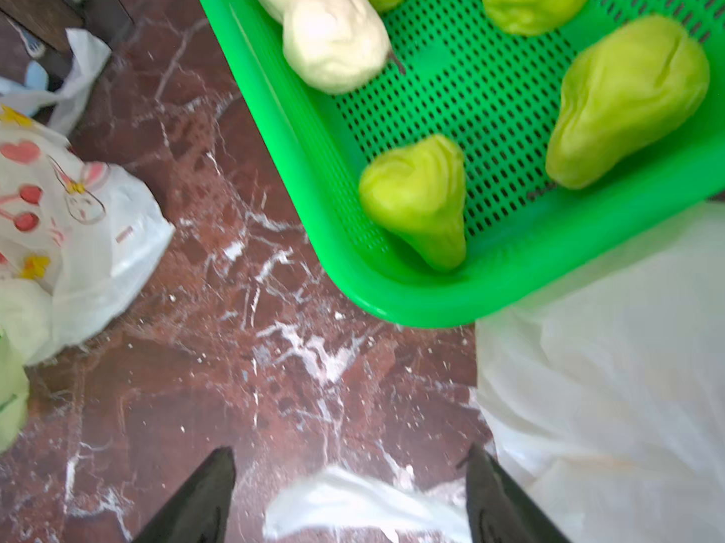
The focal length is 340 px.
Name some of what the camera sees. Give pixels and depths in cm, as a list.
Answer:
- loose white strap (345,503): 25.5 cm

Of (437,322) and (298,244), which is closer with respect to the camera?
(437,322)

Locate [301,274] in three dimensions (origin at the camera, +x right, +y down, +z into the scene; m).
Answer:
(-0.054, 0.003, 0.292)

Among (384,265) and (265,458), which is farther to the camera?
(265,458)

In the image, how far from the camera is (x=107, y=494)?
30.7 centimetres

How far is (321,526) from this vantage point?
0.257 metres

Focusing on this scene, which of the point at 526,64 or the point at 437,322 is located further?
the point at 526,64

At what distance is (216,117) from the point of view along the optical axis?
340mm

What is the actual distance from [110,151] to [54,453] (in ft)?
1.011

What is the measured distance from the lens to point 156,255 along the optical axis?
12.80 inches

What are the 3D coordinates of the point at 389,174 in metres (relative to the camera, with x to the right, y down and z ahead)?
(0.016, -0.057, 0.212)

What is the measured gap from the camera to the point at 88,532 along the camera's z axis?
0.306 metres

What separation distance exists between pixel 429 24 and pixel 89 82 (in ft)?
1.276

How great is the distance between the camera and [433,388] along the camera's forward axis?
253mm

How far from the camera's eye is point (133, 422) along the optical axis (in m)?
0.312

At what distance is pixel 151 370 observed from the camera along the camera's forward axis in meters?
0.315

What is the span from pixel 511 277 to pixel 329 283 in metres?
0.158

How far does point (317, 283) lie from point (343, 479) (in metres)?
0.144
